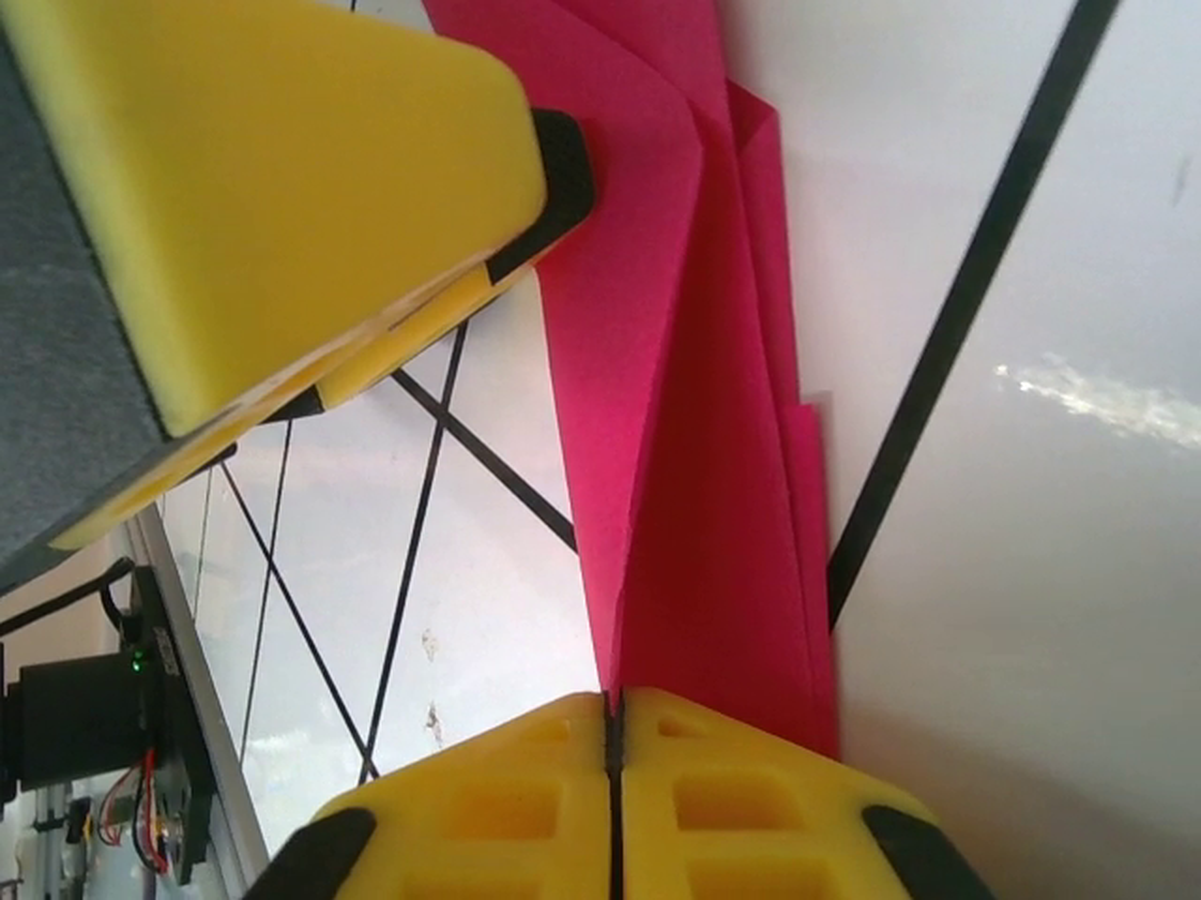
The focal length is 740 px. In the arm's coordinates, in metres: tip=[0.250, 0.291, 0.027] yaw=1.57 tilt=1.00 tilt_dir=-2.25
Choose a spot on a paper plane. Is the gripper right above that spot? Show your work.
Paper plane: pixel (695, 375)
Going straight down, the gripper lands at: (708, 708)
Error right in the picture ~ 0.006 m
Error up in the picture ~ 0.046 m
Picture right, in the arm's axes = (cos(yaw), sin(yaw)) = (cos(1.57), sin(1.57)) = (0.001, 1.000)
Picture up, in the arm's axes = (-sin(yaw), cos(yaw)) = (-1.000, 0.001)
Move = error right * picture right + error up * picture up = 0.006 * (0.001, 1.000) + 0.046 * (-1.000, 0.001) = (-0.046, 0.006) m
New position = tip + move = (0.250, 0.291) + (-0.046, 0.006) = (0.204, 0.297) m
Length of the move = sqrt((-0.046)**2 + 0.006**2) = 0.046 m
Lined up (within 0.02 m)? 0.046 >= 0.02, so no
